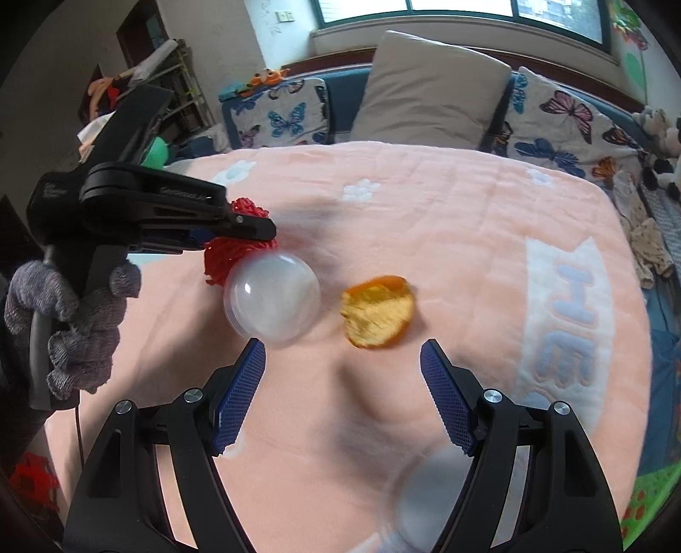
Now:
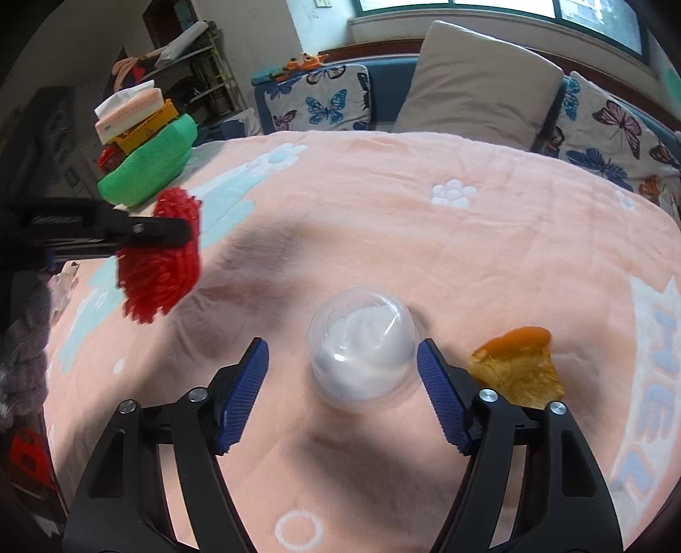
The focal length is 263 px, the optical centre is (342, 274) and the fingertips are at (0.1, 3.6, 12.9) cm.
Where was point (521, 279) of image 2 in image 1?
[398, 247]
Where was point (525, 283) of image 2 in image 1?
[401, 249]
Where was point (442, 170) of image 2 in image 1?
[355, 172]
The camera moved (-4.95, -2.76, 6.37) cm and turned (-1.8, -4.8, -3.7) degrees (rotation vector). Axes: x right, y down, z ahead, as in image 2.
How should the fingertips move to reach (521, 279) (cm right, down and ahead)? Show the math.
Match in image 1: (398, 247)
Lens distortion: too large to triangulate
Estimated depth ~ 14.1 cm
Right of the camera ~ 11.5 cm
Down from the camera ~ 0.3 cm
From the fingertips = (right, down, depth) - fingertips = (11.5, 0.3, 14.1) - (0.1, 3.6, 12.9) = (11.4, -3.3, 1.2) cm
If I closed now, would that point be between the fingertips? no
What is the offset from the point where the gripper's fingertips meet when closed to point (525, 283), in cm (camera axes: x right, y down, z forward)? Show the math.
Match in image 1: (401, 249)
Lens distortion: too large to triangulate
Estimated depth ~ 13.9 cm
Right of the camera ~ 11.7 cm
Down from the camera ~ 0.6 cm
From the fingertips = (right, down, depth) - fingertips = (11.7, 0.6, 13.9) - (0.1, 3.6, 12.9) = (11.6, -3.0, 1.0) cm
If I closed now, would that point be between the fingertips? no
